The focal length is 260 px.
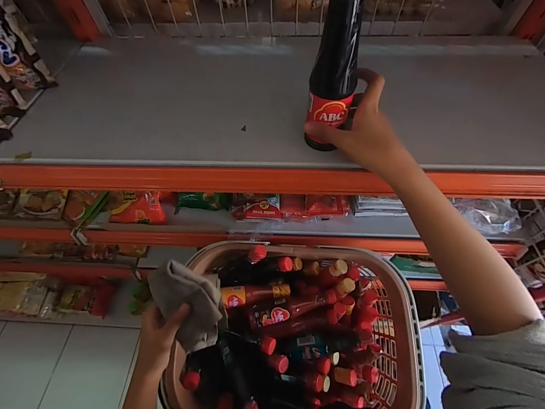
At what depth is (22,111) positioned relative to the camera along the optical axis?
1.394ft

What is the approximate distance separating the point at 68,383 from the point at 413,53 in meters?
1.55

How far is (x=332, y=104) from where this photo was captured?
29.2 cm

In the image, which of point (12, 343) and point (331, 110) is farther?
point (12, 343)

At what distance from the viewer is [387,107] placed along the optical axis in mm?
488

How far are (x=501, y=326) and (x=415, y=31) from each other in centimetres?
56.0

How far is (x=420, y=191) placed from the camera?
275mm

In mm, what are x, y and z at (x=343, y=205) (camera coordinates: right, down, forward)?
(137, 1, 498)

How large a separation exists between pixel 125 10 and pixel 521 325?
809 millimetres

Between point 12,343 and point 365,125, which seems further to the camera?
point 12,343

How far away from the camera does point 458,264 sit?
0.28m

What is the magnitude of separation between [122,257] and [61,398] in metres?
0.73

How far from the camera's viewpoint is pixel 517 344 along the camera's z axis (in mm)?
229

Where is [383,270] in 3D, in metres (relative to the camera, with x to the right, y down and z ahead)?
(0.196, 0.117, 0.456)

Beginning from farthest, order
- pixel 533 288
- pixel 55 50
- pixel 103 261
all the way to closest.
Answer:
1. pixel 103 261
2. pixel 55 50
3. pixel 533 288

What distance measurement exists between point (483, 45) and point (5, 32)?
0.82 metres

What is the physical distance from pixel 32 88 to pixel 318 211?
542 mm

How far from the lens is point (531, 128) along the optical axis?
385mm

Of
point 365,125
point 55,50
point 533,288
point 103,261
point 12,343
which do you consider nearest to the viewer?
point 365,125

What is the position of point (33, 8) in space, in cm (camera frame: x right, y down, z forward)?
(-49.6, -40.6, 53.6)

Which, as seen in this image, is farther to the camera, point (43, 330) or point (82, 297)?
point (43, 330)

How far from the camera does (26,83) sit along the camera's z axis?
43.1cm

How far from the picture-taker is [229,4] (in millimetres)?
601
